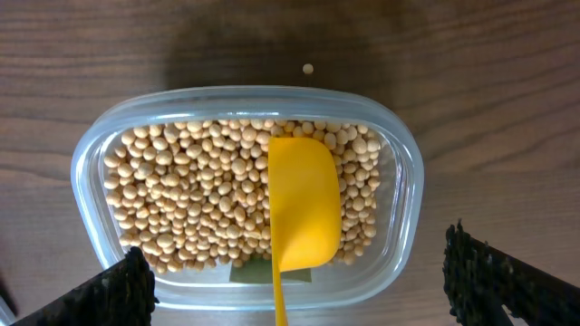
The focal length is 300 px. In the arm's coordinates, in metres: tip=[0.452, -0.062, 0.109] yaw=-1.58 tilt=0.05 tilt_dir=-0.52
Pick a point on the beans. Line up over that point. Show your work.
Beans: at (200, 199)
Spot straight below the gripper: (285, 207)
Offset right in the image ≈ -0.044 m
Offset up in the image ≈ -0.010 m (measured in the arm's xy plane; from this camera angle, the point appears above the landing spot)
Image right, in the arm's axes = (cos(yaw), sin(yaw)) = (cos(-1.58), sin(-1.58)) = (-0.009, -1.000)
Image up, in the arm's axes = (-sin(yaw), cos(yaw)) = (1.000, -0.009)
Move = offset right * image right + offset up * image up = -0.044 * (-0.009, -1.000) + (-0.010) * (1.000, -0.009) = (-0.010, 0.044) m
Target = tip + move = (0.452, -0.062) + (-0.010, 0.044) = (0.442, -0.018) m
Distance to move = sqrt((-0.010)^2 + 0.044^2) = 0.045 m
Lined up to begin with (within 0.02 m)? 0.045 >= 0.02, so no
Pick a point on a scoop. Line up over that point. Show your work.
Scoop: at (304, 196)
Spot straight below the gripper: (285, 207)
Offset right in the image ≈ 0.009 m
Offset up in the image ≈ 0.003 m
Image right, in the arm's axes = (cos(yaw), sin(yaw)) = (cos(-1.58), sin(-1.58)) = (-0.009, -1.000)
Image up, in the arm's axes = (-sin(yaw), cos(yaw)) = (1.000, -0.009)
Move = offset right * image right + offset up * image up = 0.009 * (-0.009, -1.000) + 0.003 * (1.000, -0.009) = (0.003, -0.009) m
Target = tip + move = (0.452, -0.062) + (0.003, -0.009) = (0.455, -0.071) m
Distance to move = sqrt(0.003^2 + (-0.009)^2) = 0.009 m
Lined up to begin with (within 0.02 m)? 0.009 < 0.02, so yes
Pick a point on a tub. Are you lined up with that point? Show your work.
Tub: at (91, 155)
Spot straight below the gripper: (285, 207)
Offset right in the image ≈ -0.085 m
Offset up in the image ≈ 0.021 m
Image right, in the arm's axes = (cos(yaw), sin(yaw)) = (cos(-1.58), sin(-1.58)) = (-0.009, -1.000)
Image up, in the arm's axes = (-sin(yaw), cos(yaw)) = (1.000, -0.009)
Move = offset right * image right + offset up * image up = -0.085 * (-0.009, -1.000) + 0.021 * (1.000, -0.009) = (0.022, 0.085) m
Target = tip + move = (0.452, -0.062) + (0.022, 0.085) = (0.474, 0.023) m
Distance to move = sqrt(0.022^2 + 0.085^2) = 0.088 m
Lined up (within 0.02 m)? 0.088 >= 0.02, so no
